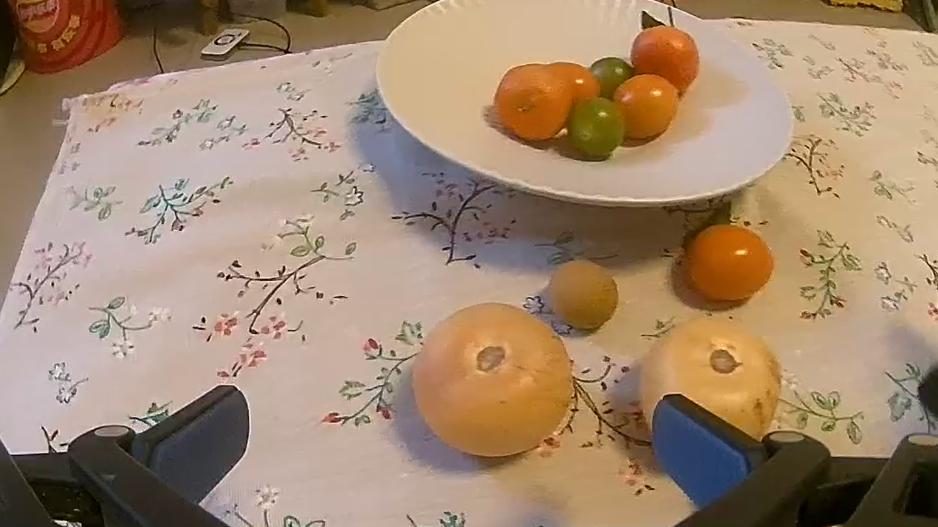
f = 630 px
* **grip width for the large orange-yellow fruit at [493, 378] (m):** 0.051
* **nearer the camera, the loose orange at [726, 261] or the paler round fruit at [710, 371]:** paler round fruit
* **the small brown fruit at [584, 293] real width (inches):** 1.1
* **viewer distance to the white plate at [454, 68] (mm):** 335
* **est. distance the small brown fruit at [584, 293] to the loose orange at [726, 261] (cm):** 6.4
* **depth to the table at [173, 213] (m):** 0.288
